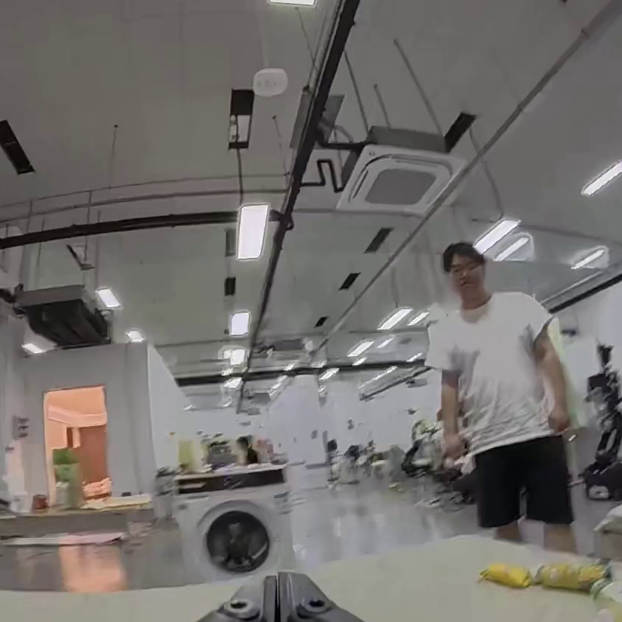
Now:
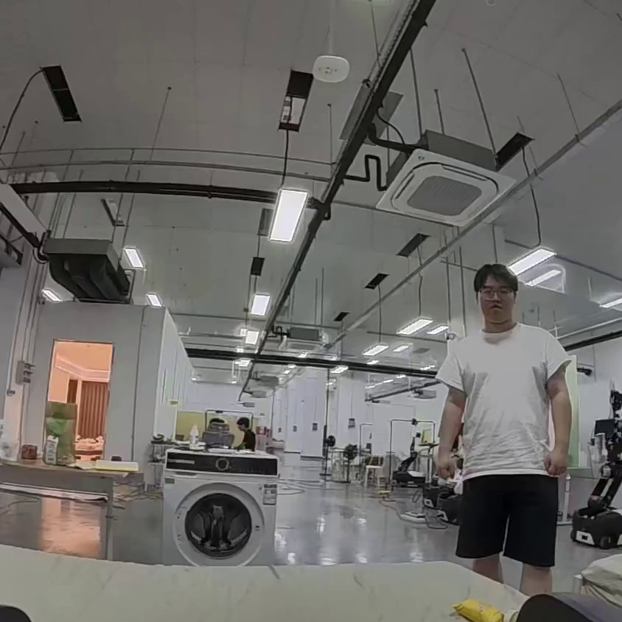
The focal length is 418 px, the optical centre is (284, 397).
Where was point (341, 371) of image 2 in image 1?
[330, 375]
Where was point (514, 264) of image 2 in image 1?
[480, 241]
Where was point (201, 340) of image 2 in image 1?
[188, 368]
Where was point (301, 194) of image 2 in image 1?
[261, 208]
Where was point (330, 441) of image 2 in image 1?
[332, 446]
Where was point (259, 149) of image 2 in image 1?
[213, 172]
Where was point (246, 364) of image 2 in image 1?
[236, 384]
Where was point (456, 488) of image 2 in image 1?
[464, 467]
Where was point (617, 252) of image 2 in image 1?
[579, 211]
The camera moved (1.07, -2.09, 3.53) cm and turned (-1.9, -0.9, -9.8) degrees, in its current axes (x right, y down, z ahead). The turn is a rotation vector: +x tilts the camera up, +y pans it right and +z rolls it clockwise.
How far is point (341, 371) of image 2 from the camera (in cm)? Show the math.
Match in image 1: (330, 375)
Lens distortion: small
Corrected for the turn = (330, 375) rotated by (1.9, 0.9, 9.8) degrees = (341, 370)
Parallax in y = 370 - 371 = -1 px, too small to triangulate
Depth by eye ≈ 886.7 cm
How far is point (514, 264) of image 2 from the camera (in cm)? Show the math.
Match in image 1: (480, 241)
Lens distortion: too large to triangulate
Depth by eye ≈ 507.6 cm
